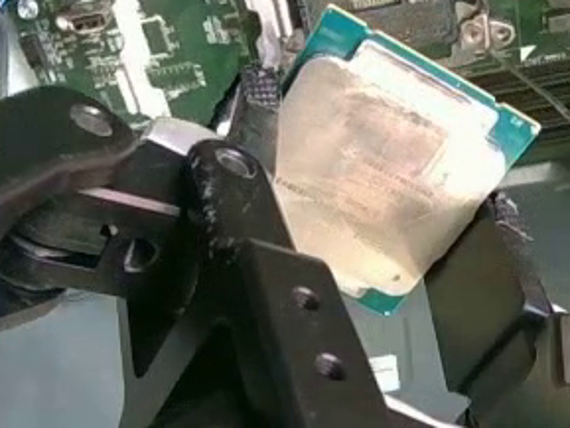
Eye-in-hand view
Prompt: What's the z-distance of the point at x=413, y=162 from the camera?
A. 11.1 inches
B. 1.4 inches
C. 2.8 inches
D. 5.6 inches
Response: D.

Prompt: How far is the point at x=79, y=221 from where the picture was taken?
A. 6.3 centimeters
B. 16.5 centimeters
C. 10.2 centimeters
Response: C.

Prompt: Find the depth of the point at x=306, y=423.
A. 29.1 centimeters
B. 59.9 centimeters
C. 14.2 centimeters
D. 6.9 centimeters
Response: D.

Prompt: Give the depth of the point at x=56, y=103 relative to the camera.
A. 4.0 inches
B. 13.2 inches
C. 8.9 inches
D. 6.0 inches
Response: A.

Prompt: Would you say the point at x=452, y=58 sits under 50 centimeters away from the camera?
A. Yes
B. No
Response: A.

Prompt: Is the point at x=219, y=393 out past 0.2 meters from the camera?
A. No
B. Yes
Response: A.

